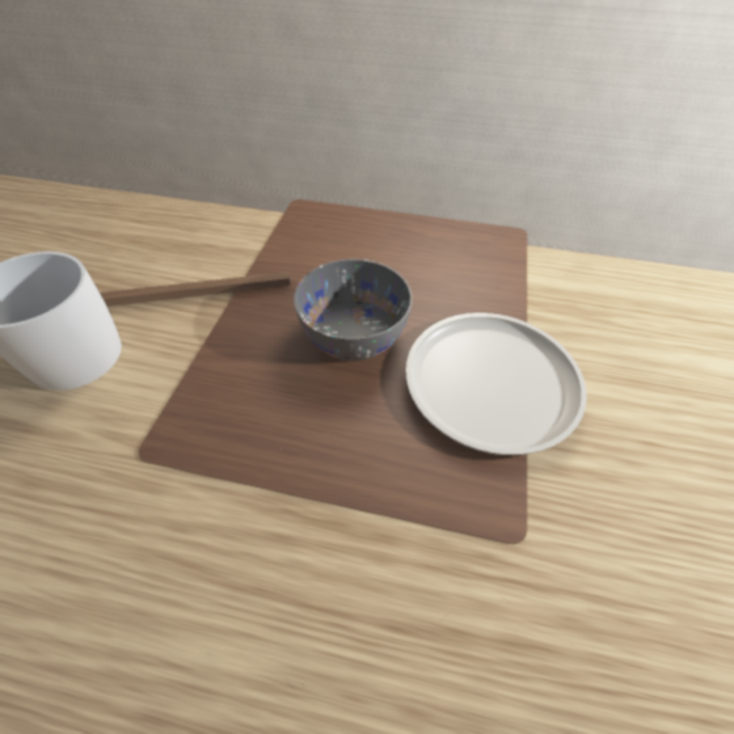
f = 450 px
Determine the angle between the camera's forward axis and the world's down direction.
approx. 39°
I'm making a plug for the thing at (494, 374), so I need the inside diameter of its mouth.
approx. 15.7 cm
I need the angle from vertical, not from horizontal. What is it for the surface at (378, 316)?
approx. 89°
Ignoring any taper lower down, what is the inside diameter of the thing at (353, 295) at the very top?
approx. 11.2 cm
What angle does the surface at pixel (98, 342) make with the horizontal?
approx. 85°
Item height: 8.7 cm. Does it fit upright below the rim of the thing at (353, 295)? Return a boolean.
false
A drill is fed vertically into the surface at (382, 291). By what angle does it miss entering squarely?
approx. 69°
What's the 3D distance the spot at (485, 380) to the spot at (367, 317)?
approx. 14.1 cm
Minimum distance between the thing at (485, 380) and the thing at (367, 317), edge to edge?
approx. 1.7 cm
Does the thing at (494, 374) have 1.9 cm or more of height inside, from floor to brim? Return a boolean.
false
